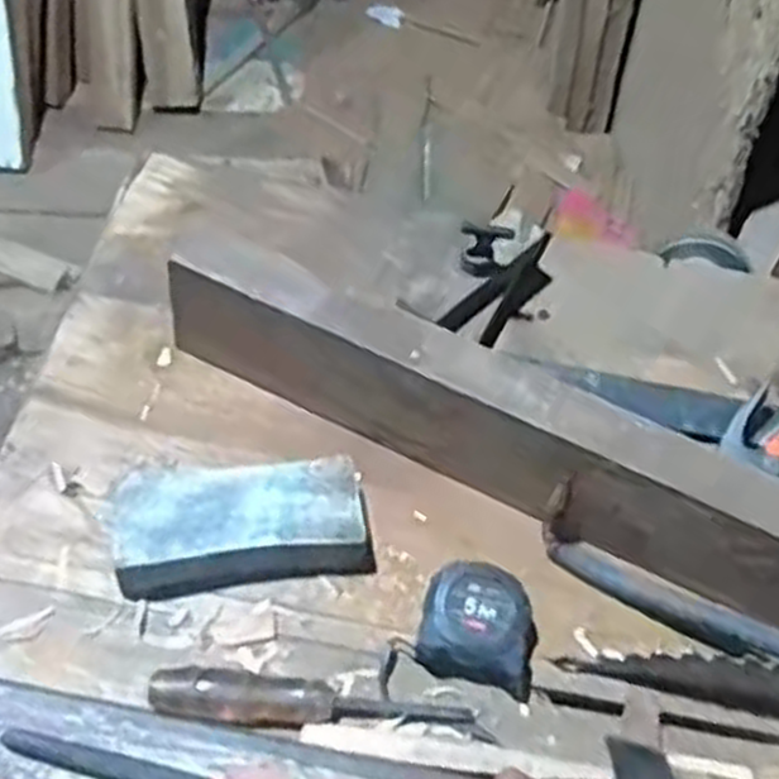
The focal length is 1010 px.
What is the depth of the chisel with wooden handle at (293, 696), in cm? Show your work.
Edges: (149, 678), (474, 723)
True size ≈ 20.4 cm
Size in the image = sqrt((474 - 149)^2 + (723 - 678)^2) = 328 px
Depth = focal length * true size / size in the image = 1010 * 20.4 / 328 = 62.8 cm
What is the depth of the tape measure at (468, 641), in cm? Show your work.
Edges: (479, 561), (479, 685)
True size ≈ 8.1 cm
Size in the image = 685 - 561 = 124 px
Depth = focal length * true size / size in the image = 1010 * 8.1 / 124 = 66.0 cm
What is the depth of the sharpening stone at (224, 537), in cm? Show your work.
Edges: (107, 539), (366, 507)
True size ≈ 17.7 cm
Size in the image = sqrt((366 - 107)^2 + (539 - 507)^2) = 261 px
Depth = focal length * true size / size in the image = 1010 * 17.7 / 261 = 68.5 cm
